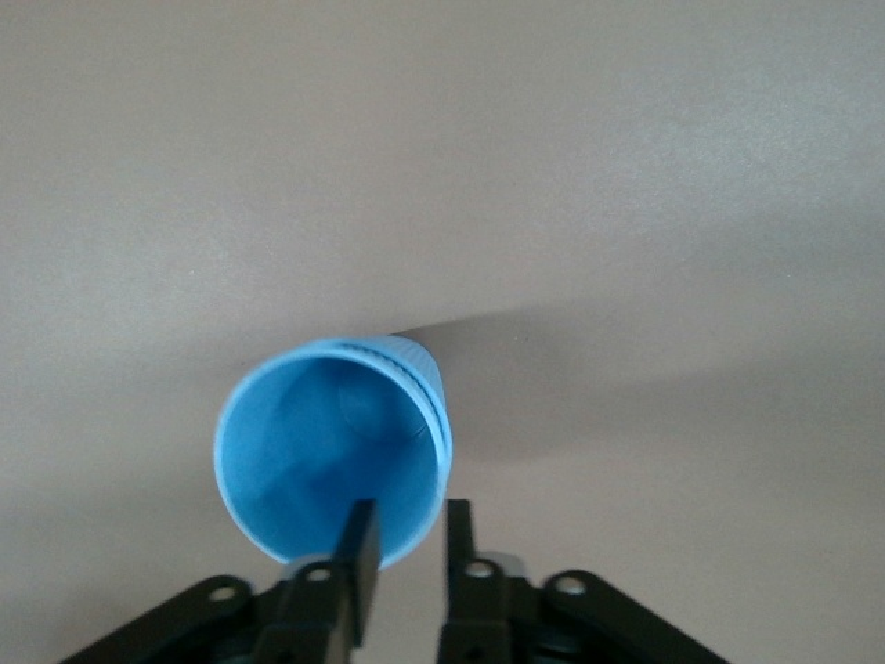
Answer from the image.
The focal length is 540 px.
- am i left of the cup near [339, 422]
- no
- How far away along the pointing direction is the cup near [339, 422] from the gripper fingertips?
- 12.1 cm
